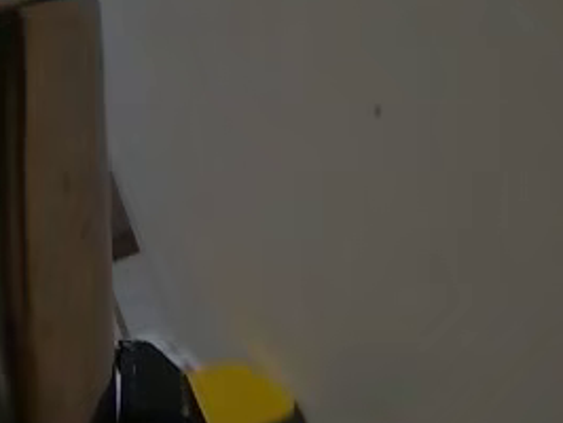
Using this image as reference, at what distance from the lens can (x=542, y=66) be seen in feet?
1.39

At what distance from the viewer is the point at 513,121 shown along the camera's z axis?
1.499ft

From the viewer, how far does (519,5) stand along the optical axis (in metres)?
0.42

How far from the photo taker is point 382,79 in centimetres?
55.7

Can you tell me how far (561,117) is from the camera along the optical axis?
1.393 ft

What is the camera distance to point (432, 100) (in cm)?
51.5

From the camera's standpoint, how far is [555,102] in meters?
0.42
